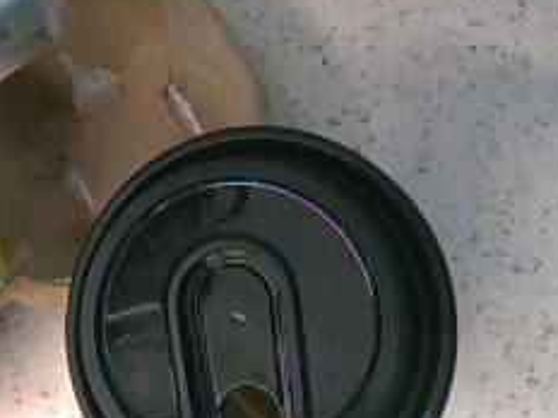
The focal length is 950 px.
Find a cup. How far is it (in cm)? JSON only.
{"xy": [260, 327], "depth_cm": 19.8}
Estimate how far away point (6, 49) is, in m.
0.208
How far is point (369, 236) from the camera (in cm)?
19.8
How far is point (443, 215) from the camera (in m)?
0.289
